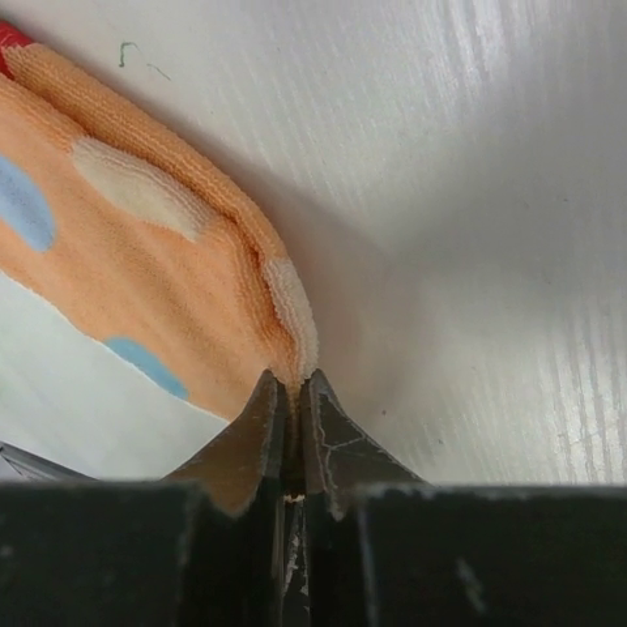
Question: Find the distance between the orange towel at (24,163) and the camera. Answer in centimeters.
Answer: 17.6 cm.

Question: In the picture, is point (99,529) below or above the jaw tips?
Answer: Below.

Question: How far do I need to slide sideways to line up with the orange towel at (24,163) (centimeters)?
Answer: 8.5 cm left.

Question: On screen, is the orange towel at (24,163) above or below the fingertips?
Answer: Above.

